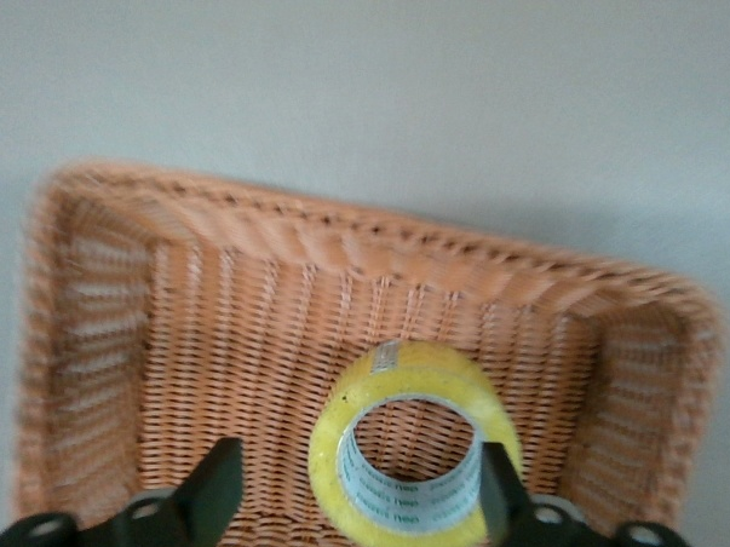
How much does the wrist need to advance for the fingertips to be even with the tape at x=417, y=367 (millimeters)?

79

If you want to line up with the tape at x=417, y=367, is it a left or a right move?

right

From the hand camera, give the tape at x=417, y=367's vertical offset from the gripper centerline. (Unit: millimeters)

up 19

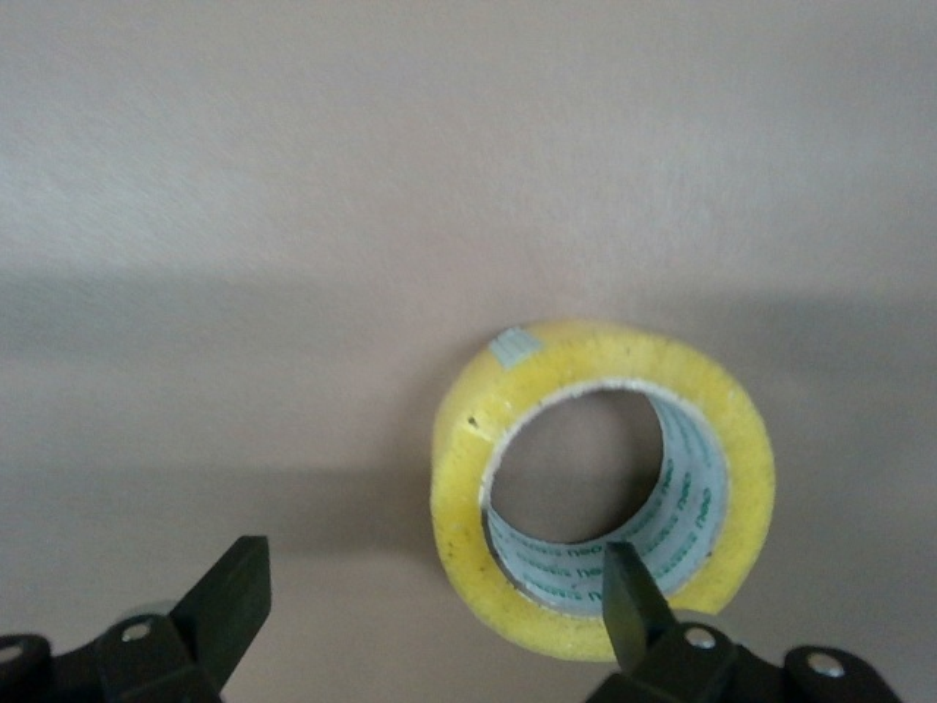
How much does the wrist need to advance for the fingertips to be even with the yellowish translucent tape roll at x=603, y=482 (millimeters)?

62

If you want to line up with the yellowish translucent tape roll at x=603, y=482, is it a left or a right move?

right

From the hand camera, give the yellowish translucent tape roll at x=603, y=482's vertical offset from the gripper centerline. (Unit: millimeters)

up 7

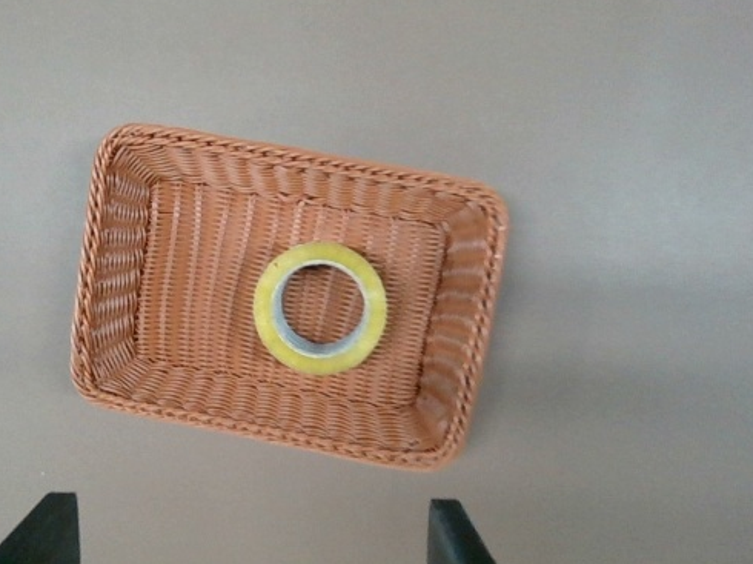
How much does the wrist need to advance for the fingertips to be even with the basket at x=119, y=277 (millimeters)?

381

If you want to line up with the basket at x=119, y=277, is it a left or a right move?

left

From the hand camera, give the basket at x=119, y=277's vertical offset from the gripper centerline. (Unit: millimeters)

up 55

